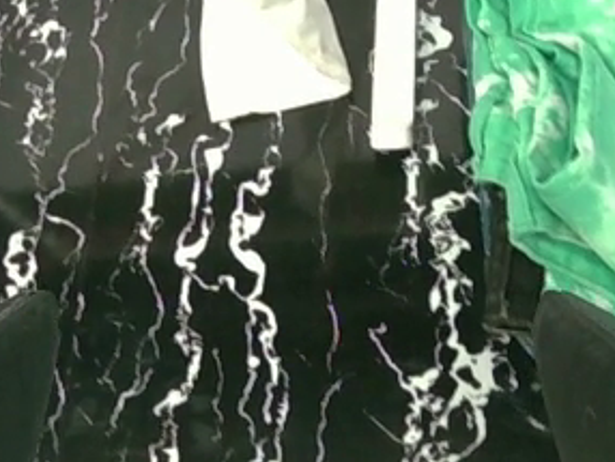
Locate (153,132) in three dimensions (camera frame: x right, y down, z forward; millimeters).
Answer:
(-117, -75, 637)

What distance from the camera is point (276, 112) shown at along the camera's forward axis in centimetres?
62.5

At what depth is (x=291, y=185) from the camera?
601 mm

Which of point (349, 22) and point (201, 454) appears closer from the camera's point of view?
point (201, 454)

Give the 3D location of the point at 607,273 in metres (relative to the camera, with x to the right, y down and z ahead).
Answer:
(0.149, 0.021, 0.421)

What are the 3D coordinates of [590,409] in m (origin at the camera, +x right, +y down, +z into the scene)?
(0.041, 0.026, 0.123)

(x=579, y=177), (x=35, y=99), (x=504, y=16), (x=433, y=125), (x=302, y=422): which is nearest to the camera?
(x=579, y=177)

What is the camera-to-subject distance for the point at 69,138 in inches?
25.48

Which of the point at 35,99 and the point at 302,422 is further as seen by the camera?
the point at 35,99

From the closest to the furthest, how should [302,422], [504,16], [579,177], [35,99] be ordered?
1. [579,177]
2. [504,16]
3. [302,422]
4. [35,99]

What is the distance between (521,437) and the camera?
1.680ft

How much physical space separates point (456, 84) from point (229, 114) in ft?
0.56

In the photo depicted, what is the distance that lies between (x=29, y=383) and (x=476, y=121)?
1.147ft

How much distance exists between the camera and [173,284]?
587 millimetres

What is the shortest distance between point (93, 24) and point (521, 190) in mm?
422

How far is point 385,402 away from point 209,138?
23.4 cm

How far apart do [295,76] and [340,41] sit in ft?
0.16

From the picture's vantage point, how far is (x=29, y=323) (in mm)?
136

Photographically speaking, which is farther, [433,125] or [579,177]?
[433,125]

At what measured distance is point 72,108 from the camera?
2.158ft

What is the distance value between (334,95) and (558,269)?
25.5 cm

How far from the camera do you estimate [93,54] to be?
2.212 feet

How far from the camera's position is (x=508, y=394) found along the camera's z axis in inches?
20.58
